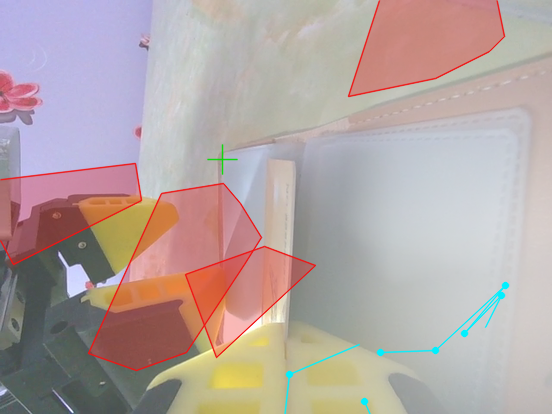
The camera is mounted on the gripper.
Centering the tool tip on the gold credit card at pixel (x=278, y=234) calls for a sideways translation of 0.2cm left.
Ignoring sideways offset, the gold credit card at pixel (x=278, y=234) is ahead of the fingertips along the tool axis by 2.3cm.
